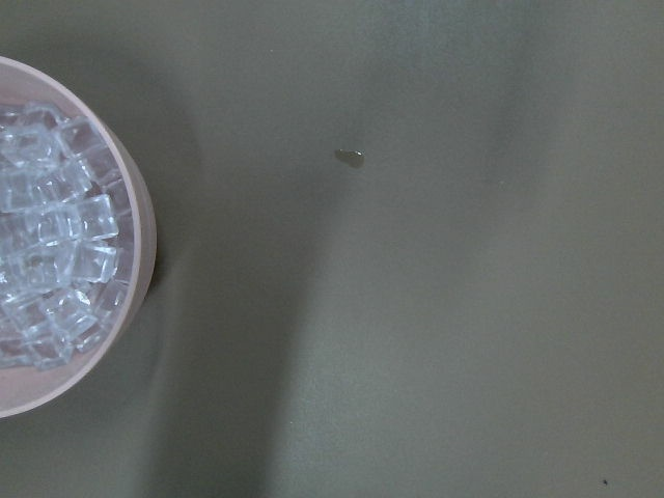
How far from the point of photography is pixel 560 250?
1.122 ft

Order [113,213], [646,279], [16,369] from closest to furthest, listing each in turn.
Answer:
1. [113,213]
2. [16,369]
3. [646,279]

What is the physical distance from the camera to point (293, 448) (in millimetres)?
356

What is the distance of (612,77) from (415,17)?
0.145 m

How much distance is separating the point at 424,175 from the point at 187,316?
202 millimetres

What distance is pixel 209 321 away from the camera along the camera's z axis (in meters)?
0.355

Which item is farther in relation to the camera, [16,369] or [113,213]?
[16,369]

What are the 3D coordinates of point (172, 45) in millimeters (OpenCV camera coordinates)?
(-116, -147, 347)

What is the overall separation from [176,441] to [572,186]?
344 mm

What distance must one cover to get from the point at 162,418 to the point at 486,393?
9.46 inches

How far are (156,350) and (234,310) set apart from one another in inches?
2.62

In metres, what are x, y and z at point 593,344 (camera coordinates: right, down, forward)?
(0.187, 0.070, 0.344)

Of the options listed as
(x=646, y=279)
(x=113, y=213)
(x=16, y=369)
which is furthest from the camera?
(x=646, y=279)

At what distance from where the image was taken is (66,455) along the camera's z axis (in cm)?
36.3

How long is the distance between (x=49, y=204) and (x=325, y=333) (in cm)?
19.9

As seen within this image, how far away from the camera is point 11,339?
0.307 metres

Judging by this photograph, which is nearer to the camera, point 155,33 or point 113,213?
point 113,213

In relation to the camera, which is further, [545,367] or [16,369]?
[545,367]

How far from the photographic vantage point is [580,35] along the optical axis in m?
0.335

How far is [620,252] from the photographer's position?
0.341m

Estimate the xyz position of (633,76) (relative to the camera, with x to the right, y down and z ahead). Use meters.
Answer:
(0.210, -0.120, 0.335)

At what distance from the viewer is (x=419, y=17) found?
0.340 meters

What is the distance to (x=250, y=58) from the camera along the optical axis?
0.346 meters
